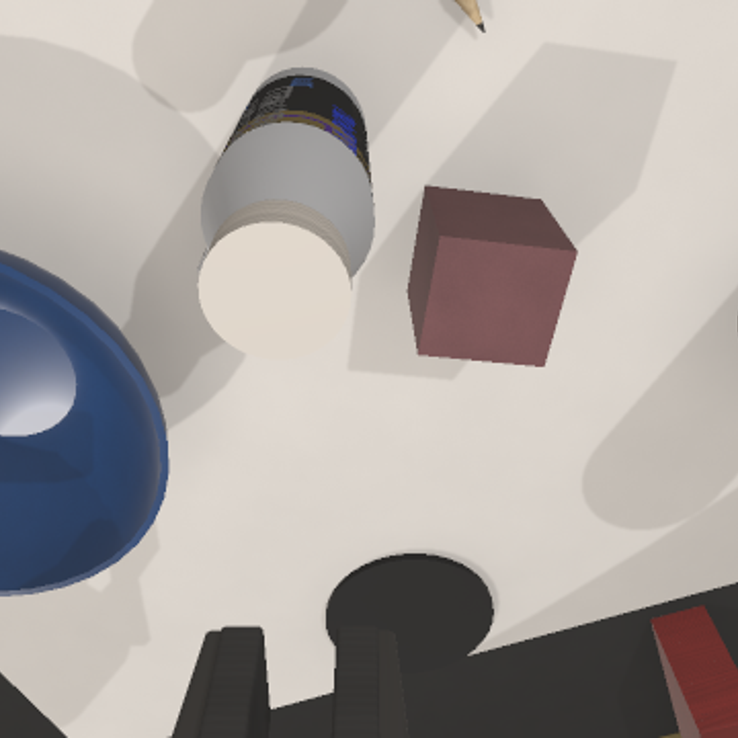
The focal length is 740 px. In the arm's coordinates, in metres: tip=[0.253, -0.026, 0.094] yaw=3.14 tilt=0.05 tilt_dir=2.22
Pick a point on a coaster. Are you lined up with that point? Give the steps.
Coaster: at (417, 607)
Where the gripper would land: (326, 244)
Offset right in the picture ≈ 0.042 m
Offset up in the picture ≈ -0.197 m
Picture right, in the arm's axes = (cos(yaw), sin(yaw)) = (cos(3.14), sin(3.14)) = (-1.000, 0.002)
Picture up, in the arm's axes = (-sin(yaw), cos(yaw)) = (-0.002, -1.000)
Move = offset right × picture right + offset up × picture up = 0.042 × (-1.000, 0.002) + (-0.197) × (-0.002, -1.000) = (-0.042, 0.197) m
Goal = tip + move = (0.253, -0.026) + (-0.042, 0.197) = (0.211, 0.171) m
Length of the move = √((-0.042)² + 0.197²) = 0.201 m
Lined up (within 0.02 m)? 0.201 ≥ 0.02, so no
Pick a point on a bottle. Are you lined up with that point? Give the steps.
Bottle: at (283, 232)
Where the gripper would land: (326, 244)
Offset right in the picture ≈ -0.004 m
Offset up in the picture ≈ 0.054 m
Picture right, in the arm's axes = (cos(yaw), sin(yaw)) = (cos(3.14), sin(3.14)) = (-1.000, 0.002)
Picture up, in the arm's axes = (-sin(yaw), cos(yaw)) = (-0.002, -1.000)
Move = offset right × picture right + offset up × picture up = -0.004 × (-1.000, 0.002) + 0.054 × (-0.002, -1.000) = (0.004, -0.054) m
Goal = tip + move = (0.253, -0.026) + (0.004, -0.054) = (0.257, -0.080) m
Length of the move = √(0.004² + (-0.054)²) = 0.054 m
Lined up (within 0.02 m)? 0.054 ≥ 0.02, so no
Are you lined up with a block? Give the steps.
Block: at (486, 277)
Where the gripper would land: (326, 244)
Offset right in the picture ≈ 0.051 m
Offset up in the picture ≈ 0.009 m (measured parallel to the ground, though from here the point appears below the landing spot)
Picture right, in the arm's axes = (cos(yaw), sin(yaw)) = (cos(3.14), sin(3.14)) = (-1.000, 0.002)
Picture up, in the arm's axes = (-sin(yaw), cos(yaw)) = (-0.002, -1.000)
Move = offset right × picture right + offset up × picture up = 0.051 × (-1.000, 0.002) + 0.009 × (-0.002, -1.000) = (-0.051, -0.009) m
Goal = tip + move = (0.253, -0.026) + (-0.051, -0.009) = (0.202, -0.035) m
Length of the move = √((-0.051)² + (-0.009)²) = 0.052 m
Lined up (within 0.02 m)? 0.052 ≥ 0.02, so no
